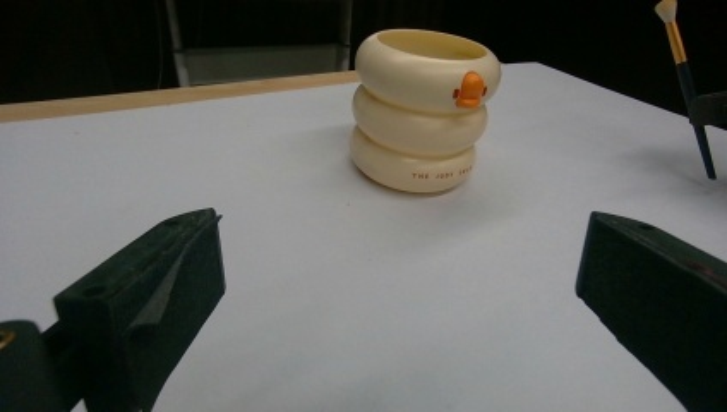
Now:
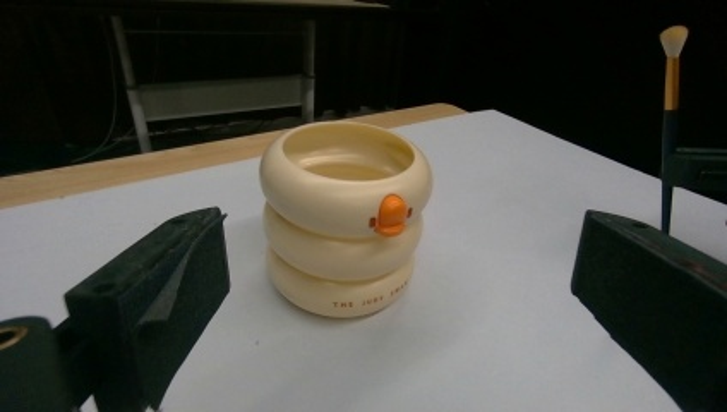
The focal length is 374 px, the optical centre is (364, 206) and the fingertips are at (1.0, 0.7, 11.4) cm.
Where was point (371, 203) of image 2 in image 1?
[455, 77]
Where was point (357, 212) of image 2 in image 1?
[443, 84]
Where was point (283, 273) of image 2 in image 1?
[369, 152]
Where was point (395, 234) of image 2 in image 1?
[469, 111]
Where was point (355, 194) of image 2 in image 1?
[441, 71]
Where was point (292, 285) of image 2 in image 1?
[376, 161]
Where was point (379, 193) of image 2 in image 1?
[462, 70]
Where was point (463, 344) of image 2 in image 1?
[519, 218]
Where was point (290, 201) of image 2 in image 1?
[386, 77]
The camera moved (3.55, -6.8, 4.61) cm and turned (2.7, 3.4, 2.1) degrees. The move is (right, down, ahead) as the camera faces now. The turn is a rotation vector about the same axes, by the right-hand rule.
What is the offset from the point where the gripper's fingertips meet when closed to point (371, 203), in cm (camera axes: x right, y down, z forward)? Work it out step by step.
Same point in image 1: (455, 77)
Lens distortion: small
Corrected for the turn = (455, 77) rotated by (-2.7, -3.4, -2.1) degrees = (426, 95)
Disparity in y = 95 - 203 = -108 px
Pixels from centre = 95 - 206 = -111 px
Depth = (focal length × move down - pixels from centre × move ahead) / disparity = (374 × (-6.8) - (-111) × 4.61) / (-108) = (-2543.2 - (-511.71)) / (-108) = -2031.49 / (-108) = 18.8 cm
Right of the camera = (x - centre x) × depth / focal length = (371 - 364) × 18.8 / 374 = 0.4 cm
Down from the camera = (y - centre y) × depth / focal length = (203 - 206) × 18.8 / 374 = -0.2 cm
Offset = (right, down, depth) - fingertips = (0.4, -0.2, 18.8) - (1.0, 0.7, 11.4) = (-0.6, -0.9, 7.4) cm
Would closing now pinch that exact spot? no
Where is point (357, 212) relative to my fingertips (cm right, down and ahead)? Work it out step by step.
Same point in image 1: (443, 84)
Lens distortion: small
Corrected for the turn = (443, 84) rotated by (-2.7, -3.4, -2.1) degrees = (415, 102)
Disparity in y = 102 - 212 = -110 px
Pixels from centre = 102 - 206 = -104 px
Depth = (focal length × move down - pixels from centre × move ahead) / disparity = (374 × (-6.8) - (-104) × 4.61) / (-110) = (-2543.2 - (-479.44)) / (-110) = -2063.76 / (-110) = 18.8 cm
Right of the camera = (x - centre x) × depth / focal length = (357 - 364) × 18.8 / 374 = -0.4 cm
Down from the camera = (y - centre y) × depth / focal length = (212 - 206) × 18.8 / 374 = 0.3 cm
Offset = (right, down, depth) - fingertips = (-0.4, 0.3, 18.8) - (1.0, 0.7, 11.4) = (-1.4, -0.4, 7.4) cm
Would closing now pinch that exact spot? no
